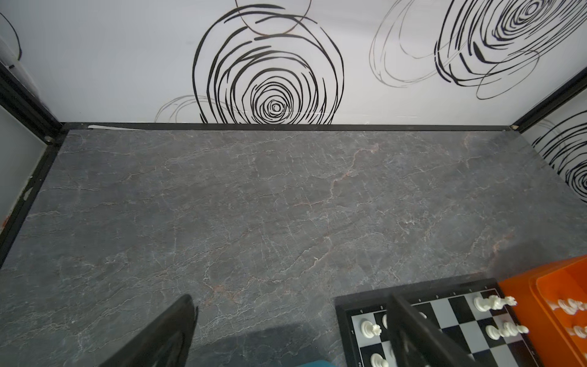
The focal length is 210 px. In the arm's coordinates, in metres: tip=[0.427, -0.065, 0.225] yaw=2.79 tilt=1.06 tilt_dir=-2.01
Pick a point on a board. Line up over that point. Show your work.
Board: at (447, 306)
Going straight down, the gripper lands at: (266, 323)
Gap right in the image ≈ 0.266 m
Gap up in the image ≈ 0.018 m
Image right, in the arm's axes = (cos(yaw), sin(yaw)) = (cos(2.79), sin(2.79)) = (-0.939, 0.344)
Image up, in the arm's axes = (-sin(yaw), cos(yaw)) = (-0.344, -0.939)
Move = gap right * image right + gap up * image up = 0.266 * (-0.939, 0.344) + 0.018 * (-0.344, -0.939) = (-0.256, 0.075) m
Target = tip + move = (0.427, -0.065) + (-0.256, 0.075) = (0.171, 0.010) m
Distance to move = sqrt((-0.256)^2 + 0.075^2) = 0.267 m
Lined up before the move (within 0.02 m)? 0.267 >= 0.02, so no
